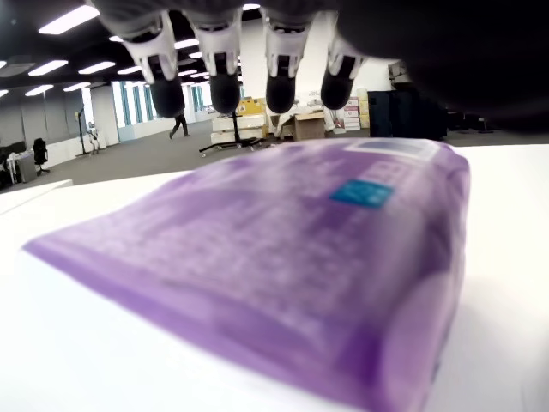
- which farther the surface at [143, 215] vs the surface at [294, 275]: The surface at [143, 215]
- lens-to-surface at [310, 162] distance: 9 cm
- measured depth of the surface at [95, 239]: 6 cm
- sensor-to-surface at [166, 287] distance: 4 cm
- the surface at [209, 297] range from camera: 4 cm
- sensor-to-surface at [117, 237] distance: 6 cm
